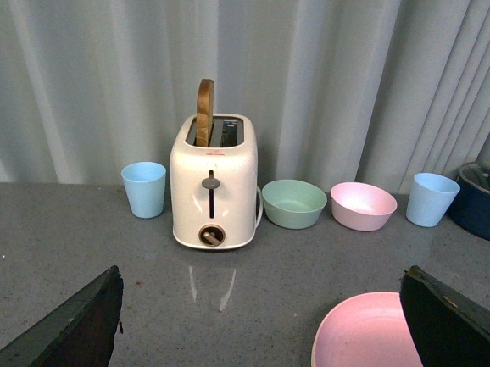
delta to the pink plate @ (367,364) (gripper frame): 146 mm to the right, 272 mm down, 162 mm forward
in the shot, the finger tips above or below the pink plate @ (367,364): above
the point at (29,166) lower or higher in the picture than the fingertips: higher
